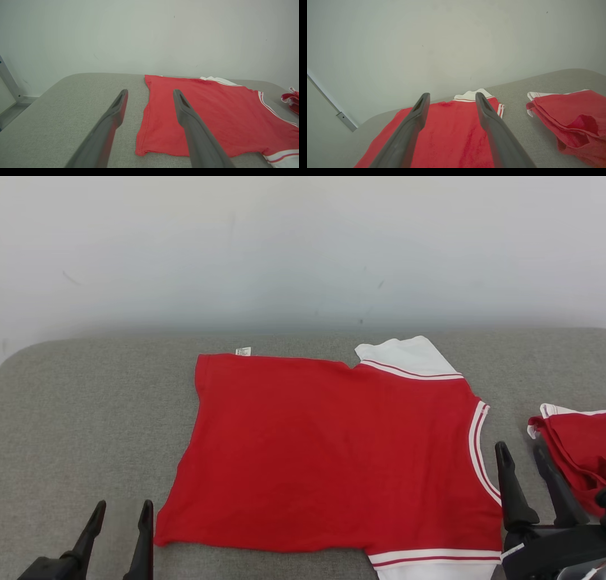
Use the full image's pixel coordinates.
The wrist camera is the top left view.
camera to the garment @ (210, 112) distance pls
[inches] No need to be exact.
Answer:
12
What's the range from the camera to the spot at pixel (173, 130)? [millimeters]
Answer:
243
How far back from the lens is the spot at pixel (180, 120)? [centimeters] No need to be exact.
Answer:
8
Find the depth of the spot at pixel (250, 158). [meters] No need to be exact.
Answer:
0.21
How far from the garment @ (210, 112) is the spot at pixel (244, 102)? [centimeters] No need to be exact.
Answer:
15
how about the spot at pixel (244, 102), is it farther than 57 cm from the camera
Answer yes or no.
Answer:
No
